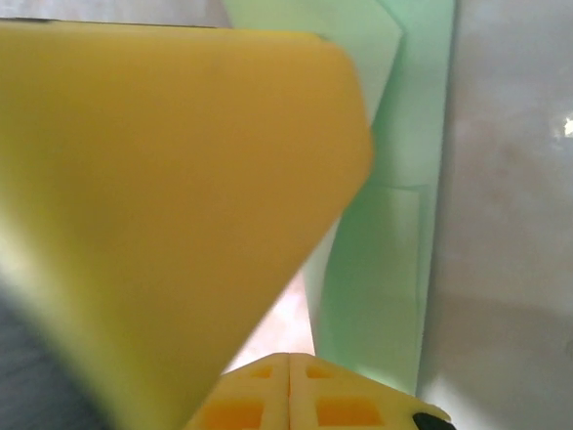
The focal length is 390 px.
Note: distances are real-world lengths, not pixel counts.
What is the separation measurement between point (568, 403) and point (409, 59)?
0.076 m

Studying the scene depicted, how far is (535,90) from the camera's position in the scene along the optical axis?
0.068 m

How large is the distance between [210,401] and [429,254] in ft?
0.184

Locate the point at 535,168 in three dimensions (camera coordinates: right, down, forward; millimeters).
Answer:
(46, -8, 70)

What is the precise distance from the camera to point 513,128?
0.071 m

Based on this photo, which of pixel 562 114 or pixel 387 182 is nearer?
pixel 562 114

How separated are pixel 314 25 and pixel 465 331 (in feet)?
0.268

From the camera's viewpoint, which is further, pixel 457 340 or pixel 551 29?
pixel 457 340

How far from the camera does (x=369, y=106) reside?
9.1cm

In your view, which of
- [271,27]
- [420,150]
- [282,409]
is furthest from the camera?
[271,27]

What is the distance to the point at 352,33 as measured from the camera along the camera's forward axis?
90 mm

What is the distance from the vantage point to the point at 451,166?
0.264ft

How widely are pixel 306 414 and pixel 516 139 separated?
0.062 meters

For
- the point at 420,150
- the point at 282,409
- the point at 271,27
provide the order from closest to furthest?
the point at 282,409, the point at 420,150, the point at 271,27

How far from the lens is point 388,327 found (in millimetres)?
99

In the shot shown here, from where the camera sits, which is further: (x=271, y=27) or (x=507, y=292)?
(x=271, y=27)

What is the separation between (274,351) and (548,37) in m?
0.117

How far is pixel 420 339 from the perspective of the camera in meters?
0.093

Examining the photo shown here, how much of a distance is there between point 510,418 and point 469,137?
61 mm

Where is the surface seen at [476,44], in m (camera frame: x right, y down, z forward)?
(0.036, -0.032, 0.073)

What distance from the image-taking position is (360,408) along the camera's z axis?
0.069 metres

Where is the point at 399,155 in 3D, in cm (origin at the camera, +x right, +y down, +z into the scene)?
(2.6, -1.4, 8.8)

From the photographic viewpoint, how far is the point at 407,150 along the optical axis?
0.087 metres
